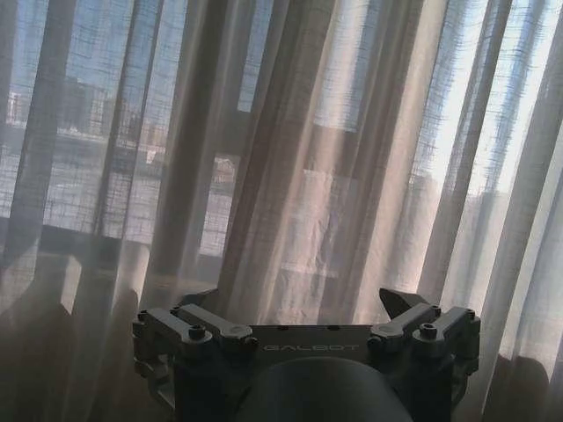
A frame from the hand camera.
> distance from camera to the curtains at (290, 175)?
0.810 m
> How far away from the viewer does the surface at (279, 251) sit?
0.849 m
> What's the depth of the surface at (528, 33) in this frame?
0.796 m
